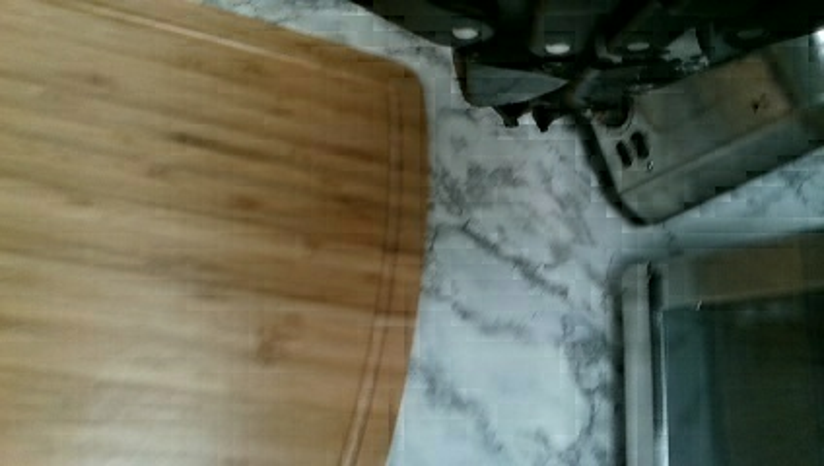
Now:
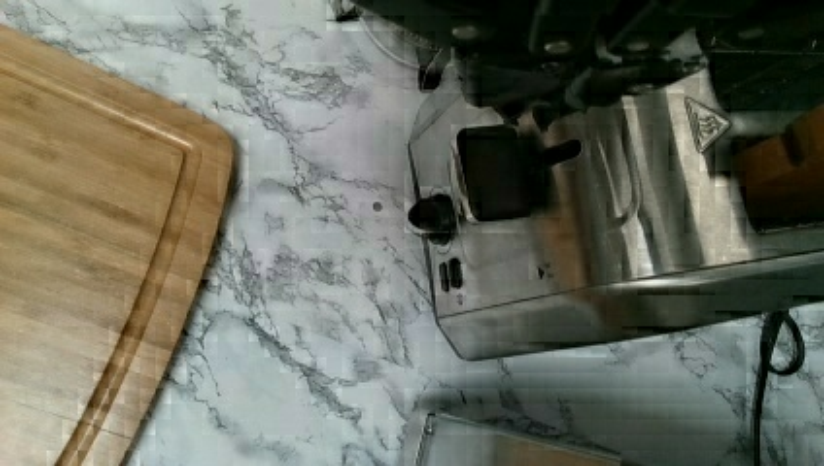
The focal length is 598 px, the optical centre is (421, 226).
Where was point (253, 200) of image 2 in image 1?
[438, 128]
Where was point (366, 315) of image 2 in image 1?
[550, 208]
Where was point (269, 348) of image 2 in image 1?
[483, 248]
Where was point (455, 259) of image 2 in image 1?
[637, 133]
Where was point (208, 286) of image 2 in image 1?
[425, 205]
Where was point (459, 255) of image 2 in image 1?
[643, 127]
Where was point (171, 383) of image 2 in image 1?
[420, 287]
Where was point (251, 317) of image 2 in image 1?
[463, 224]
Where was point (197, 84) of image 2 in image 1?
[367, 37]
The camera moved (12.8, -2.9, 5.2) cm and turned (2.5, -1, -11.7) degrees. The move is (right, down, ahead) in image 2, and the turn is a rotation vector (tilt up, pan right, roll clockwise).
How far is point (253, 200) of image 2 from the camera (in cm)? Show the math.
In image 1: (438, 128)
Lens distortion: small
Without the rotation = (438, 128) rotated by (-2.5, 1, 11.7) degrees = (465, 161)
Parallax in x = 465 − 253 = 212 px
Pixels from centre = 465 − 421 = 44 px
Depth = (focal length × move right − pixels from centre × move ahead) ÷ parallax = (598 × 12.8 − 44 × 5.2) ÷ 212 = (7654.4 − 228.8) ÷ 212 = 7425.6 ÷ 212 = 35.0 cm
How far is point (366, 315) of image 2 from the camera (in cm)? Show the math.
In image 1: (550, 208)
Lens distortion: small
Without the rotation = (550, 208) rotated by (-2.5, 1, 11.7) degrees = (559, 262)
Parallax in x = 559 − 366 = 193 px
Pixels from centre = 559 − 421 = 138 px
Depth = (focal length × move right − pixels from centre × move ahead) ÷ parallax = (598 × 12.8 − 138 × 5.2) ÷ 193 = (7654.4 − 717.6) ÷ 193 = 6936.8 ÷ 193 = 35.9 cm
